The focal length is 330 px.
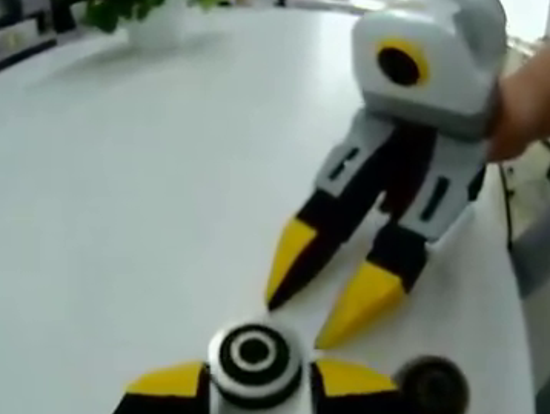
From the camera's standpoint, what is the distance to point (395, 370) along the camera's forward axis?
14.5 cm

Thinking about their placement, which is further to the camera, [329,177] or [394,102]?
[329,177]

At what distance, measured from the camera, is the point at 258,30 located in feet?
2.85

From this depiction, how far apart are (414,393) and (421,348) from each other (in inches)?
1.67

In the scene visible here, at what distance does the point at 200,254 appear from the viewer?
19.9 centimetres

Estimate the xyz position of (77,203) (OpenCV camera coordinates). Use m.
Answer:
(-0.159, -0.003, 0.229)

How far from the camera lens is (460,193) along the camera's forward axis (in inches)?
5.44

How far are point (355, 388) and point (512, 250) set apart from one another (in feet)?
0.71

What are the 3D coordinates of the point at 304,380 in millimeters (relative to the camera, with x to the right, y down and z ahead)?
(15, 83, 141)

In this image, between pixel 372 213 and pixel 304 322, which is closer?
pixel 304 322

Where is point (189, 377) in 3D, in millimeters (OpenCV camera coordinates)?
(-25, 52, 88)

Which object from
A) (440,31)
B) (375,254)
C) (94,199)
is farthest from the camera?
(94,199)

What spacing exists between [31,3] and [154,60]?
2.40 metres

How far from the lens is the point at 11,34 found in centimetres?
139.5

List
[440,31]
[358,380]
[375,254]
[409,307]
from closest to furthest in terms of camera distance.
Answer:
[358,380] → [440,31] → [375,254] → [409,307]

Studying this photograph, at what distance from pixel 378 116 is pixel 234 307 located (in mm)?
136

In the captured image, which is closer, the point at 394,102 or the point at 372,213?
the point at 394,102

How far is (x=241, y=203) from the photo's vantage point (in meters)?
0.24

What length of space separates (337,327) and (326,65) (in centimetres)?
52.2

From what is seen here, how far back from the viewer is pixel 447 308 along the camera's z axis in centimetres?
17.4

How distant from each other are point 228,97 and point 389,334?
34.5 centimetres

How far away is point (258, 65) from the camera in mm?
533

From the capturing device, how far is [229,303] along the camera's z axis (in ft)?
0.57
